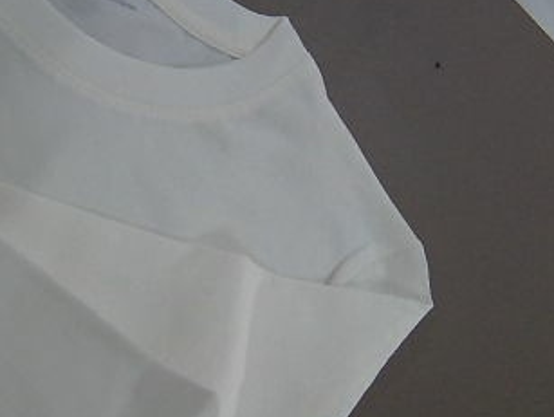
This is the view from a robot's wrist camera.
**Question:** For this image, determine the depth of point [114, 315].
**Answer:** 36 centimetres

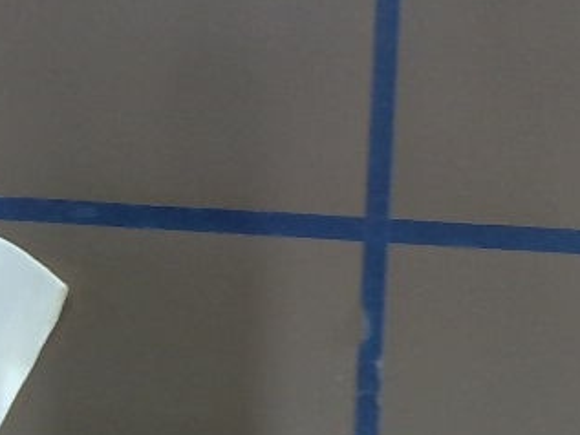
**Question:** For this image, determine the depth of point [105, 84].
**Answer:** 36 centimetres

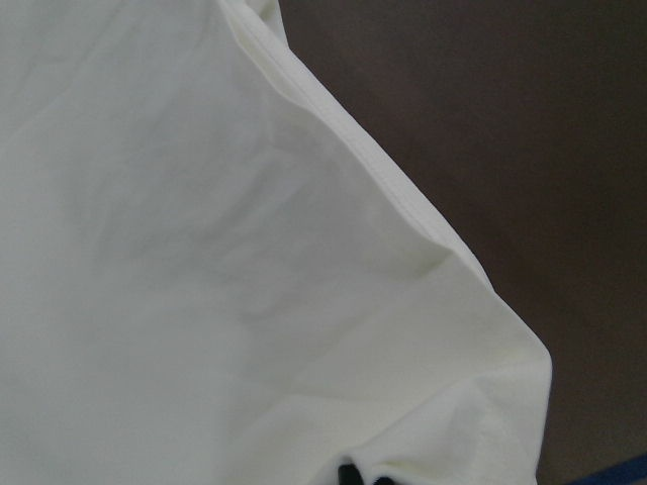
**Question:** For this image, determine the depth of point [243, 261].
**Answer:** 25 centimetres

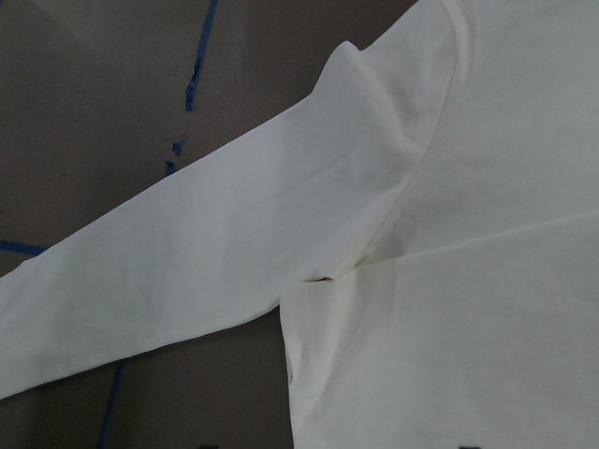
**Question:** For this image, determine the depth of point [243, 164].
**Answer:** 34 centimetres

